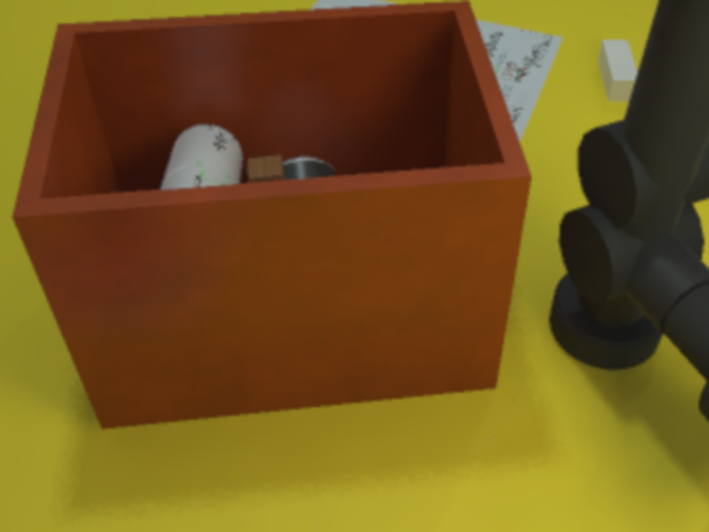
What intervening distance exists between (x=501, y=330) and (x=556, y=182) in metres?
0.265

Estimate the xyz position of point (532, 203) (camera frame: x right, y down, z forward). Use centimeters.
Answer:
(16.9, -5.9, 82.3)

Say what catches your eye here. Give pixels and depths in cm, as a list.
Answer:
- block [617, 70]: 91.9 cm

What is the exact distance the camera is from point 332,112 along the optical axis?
704 mm

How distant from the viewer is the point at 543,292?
74.8 centimetres

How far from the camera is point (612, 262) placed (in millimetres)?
584

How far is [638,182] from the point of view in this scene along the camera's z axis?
549mm

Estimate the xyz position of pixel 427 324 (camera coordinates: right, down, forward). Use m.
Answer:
(0.051, 0.040, 0.614)

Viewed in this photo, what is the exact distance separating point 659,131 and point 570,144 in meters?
0.357

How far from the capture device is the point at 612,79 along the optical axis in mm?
909

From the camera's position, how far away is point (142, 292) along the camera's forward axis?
1.841ft

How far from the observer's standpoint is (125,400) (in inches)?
25.30

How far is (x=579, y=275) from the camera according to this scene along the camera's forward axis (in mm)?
632
